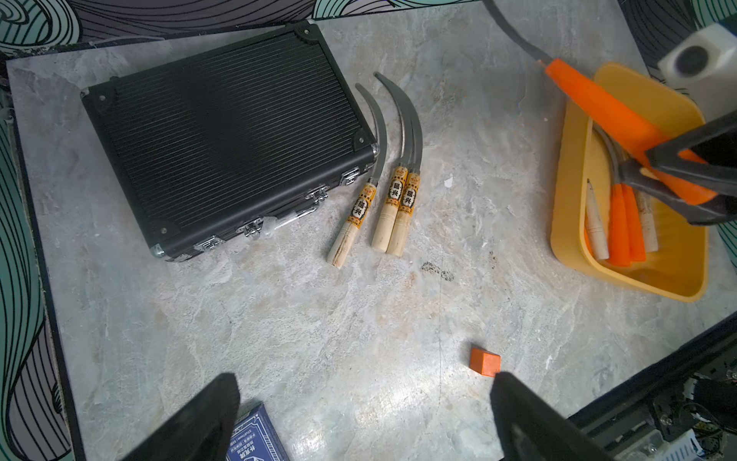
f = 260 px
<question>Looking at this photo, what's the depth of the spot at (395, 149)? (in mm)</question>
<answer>424</answer>
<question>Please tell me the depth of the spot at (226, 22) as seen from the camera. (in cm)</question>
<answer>40.6</answer>
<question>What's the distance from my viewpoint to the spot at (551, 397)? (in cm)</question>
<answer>41.4</answer>
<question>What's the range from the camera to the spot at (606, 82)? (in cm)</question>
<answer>46.7</answer>
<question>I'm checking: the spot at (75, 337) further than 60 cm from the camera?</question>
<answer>Nope.</answer>
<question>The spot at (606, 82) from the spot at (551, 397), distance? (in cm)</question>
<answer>52.5</answer>
